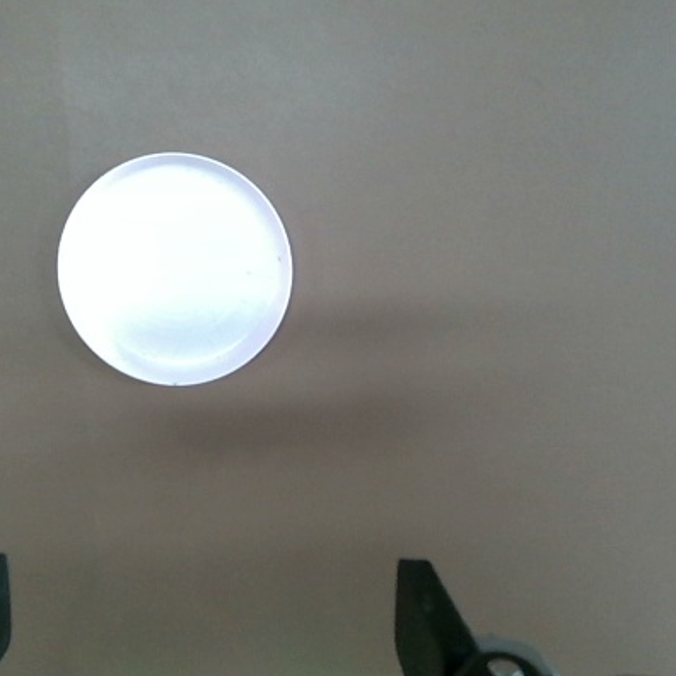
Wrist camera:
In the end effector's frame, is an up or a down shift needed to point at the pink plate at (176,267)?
up
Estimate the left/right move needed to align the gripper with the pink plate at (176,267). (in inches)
left: 1.9
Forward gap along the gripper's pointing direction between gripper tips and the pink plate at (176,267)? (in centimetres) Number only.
38.3
